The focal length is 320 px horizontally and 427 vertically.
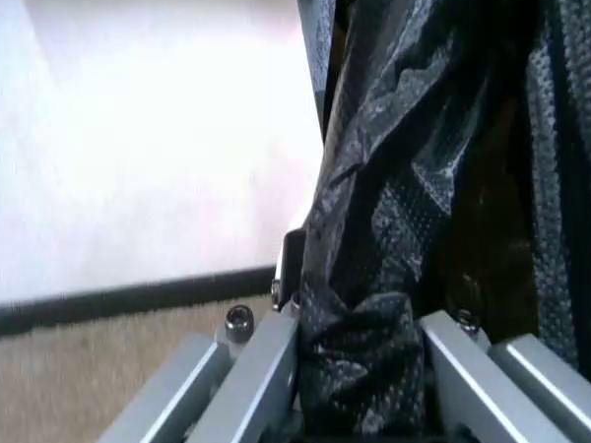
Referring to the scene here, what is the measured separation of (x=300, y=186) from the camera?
51.2 centimetres

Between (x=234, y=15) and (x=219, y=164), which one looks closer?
(x=234, y=15)

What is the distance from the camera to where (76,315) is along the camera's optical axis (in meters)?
0.529

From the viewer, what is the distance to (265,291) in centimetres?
61.2

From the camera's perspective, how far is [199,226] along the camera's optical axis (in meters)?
0.505

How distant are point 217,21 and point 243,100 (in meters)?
0.079

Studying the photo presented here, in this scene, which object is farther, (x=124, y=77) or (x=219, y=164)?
(x=219, y=164)

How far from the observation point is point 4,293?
1.567ft

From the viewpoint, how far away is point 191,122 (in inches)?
16.23

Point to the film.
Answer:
(412, 162)

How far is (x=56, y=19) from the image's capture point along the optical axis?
0.321 meters

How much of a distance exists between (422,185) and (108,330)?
0.589 m

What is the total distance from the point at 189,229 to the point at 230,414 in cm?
46.4

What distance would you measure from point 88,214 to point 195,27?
24.9 centimetres

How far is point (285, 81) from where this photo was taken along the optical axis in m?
0.414

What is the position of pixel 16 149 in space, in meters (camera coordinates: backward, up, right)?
(-0.376, 0.063, -0.324)

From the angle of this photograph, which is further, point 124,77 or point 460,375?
point 124,77

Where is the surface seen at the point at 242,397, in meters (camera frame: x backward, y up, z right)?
(-0.067, -0.027, -0.011)
